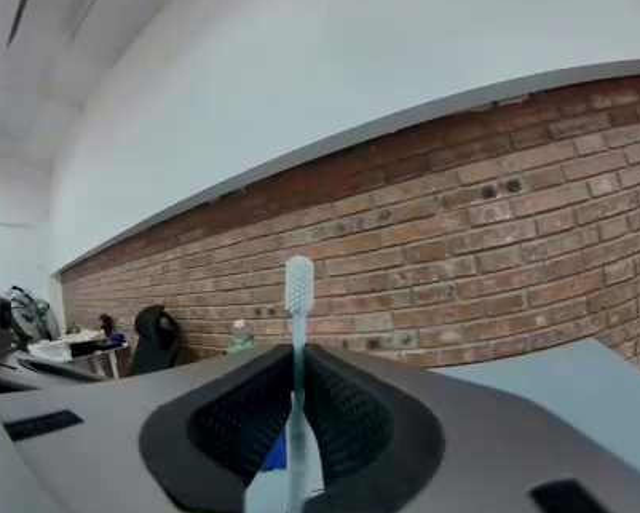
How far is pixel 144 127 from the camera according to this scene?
39.92 inches

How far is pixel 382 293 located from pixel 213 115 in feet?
2.91

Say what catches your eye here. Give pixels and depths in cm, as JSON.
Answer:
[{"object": "pale toothbrush", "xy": [297, 405], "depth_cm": 11.1}]

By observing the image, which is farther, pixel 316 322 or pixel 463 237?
pixel 316 322

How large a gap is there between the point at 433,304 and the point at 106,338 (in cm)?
196.2

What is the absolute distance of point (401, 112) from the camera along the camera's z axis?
53.6cm

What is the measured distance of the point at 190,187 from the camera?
83.7 centimetres

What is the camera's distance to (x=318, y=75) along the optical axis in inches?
23.78

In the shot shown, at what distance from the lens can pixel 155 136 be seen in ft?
3.15

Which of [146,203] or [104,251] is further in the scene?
[104,251]

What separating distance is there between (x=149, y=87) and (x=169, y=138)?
568 mm

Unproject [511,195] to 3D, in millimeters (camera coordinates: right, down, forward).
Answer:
(523, -147, 559)

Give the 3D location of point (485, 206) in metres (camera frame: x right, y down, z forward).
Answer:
(0.454, -0.122, 0.589)

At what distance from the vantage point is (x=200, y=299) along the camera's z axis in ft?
3.40

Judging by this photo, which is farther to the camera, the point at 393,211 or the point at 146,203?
the point at 146,203

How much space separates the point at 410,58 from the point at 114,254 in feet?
6.89

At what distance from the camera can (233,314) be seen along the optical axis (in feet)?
3.13

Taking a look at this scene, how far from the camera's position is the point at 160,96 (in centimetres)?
95.5
